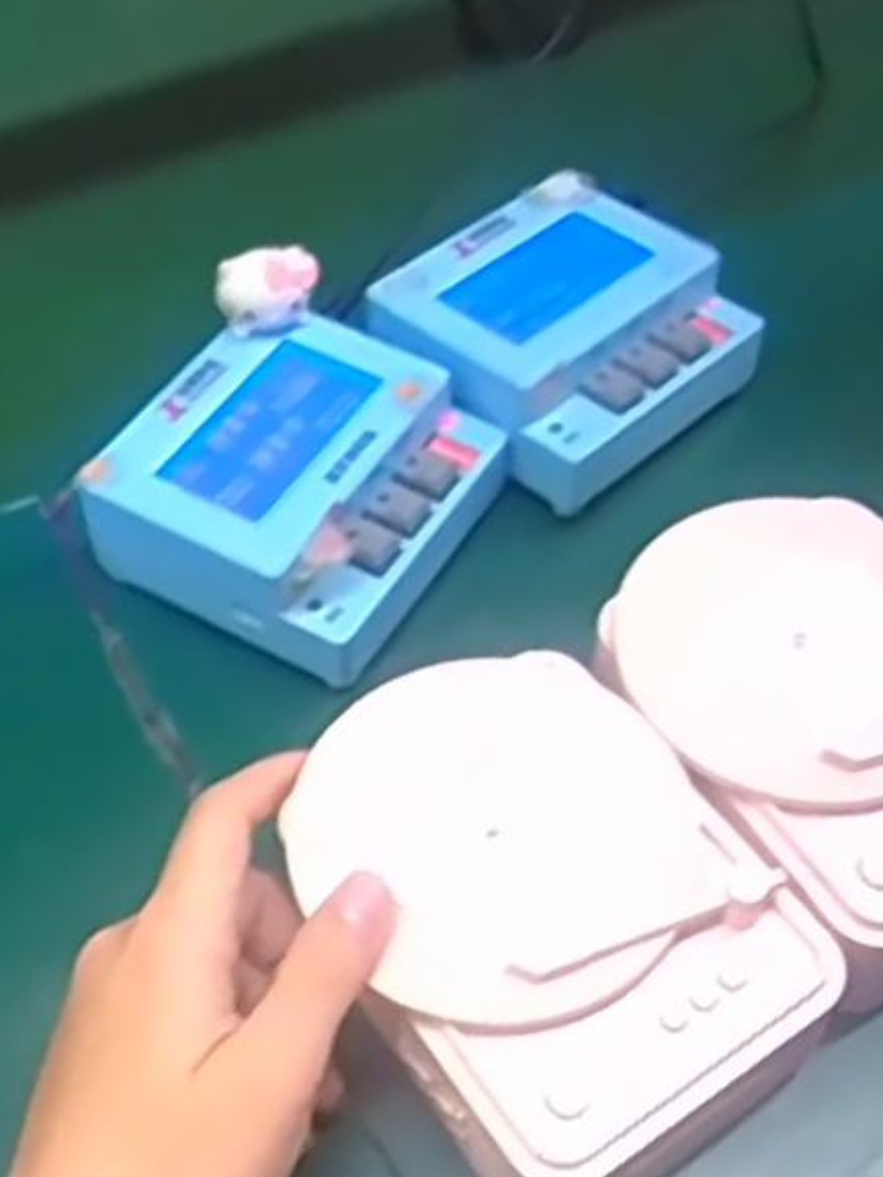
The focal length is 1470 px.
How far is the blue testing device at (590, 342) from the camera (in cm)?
50.8
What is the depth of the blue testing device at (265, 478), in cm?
46.5
